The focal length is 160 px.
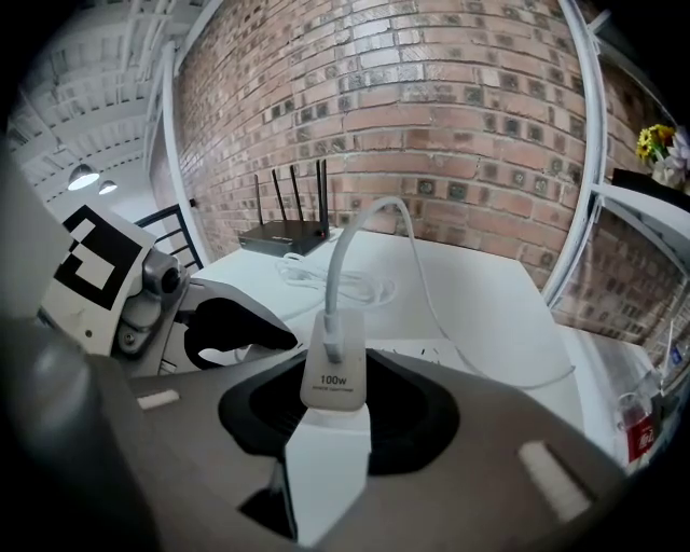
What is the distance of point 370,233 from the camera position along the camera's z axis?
50.7cm

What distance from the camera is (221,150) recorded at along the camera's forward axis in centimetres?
66.2

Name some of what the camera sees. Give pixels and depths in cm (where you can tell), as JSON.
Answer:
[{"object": "white charger", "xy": [332, 381], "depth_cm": 7.8}, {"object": "cable", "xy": [350, 232]}]

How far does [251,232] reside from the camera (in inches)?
18.19

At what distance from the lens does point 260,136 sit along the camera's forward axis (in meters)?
0.513

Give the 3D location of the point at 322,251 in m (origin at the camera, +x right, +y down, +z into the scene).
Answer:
(-0.052, -0.052, 0.413)

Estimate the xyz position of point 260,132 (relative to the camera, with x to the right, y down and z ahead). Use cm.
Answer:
(-34.0, -57.4, 50.1)

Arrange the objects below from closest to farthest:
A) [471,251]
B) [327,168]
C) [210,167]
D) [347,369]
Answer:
[347,369], [471,251], [327,168], [210,167]

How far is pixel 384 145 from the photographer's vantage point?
36.1 cm

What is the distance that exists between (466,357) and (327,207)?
1.353 ft

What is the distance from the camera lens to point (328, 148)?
0.434 metres

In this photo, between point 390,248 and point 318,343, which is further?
point 390,248

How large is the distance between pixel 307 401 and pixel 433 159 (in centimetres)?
49.1

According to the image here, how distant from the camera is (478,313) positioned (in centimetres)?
20.6

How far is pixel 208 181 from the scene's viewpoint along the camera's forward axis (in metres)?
0.878

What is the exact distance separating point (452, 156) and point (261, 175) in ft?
2.360

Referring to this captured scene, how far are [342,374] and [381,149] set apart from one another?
0.493 metres
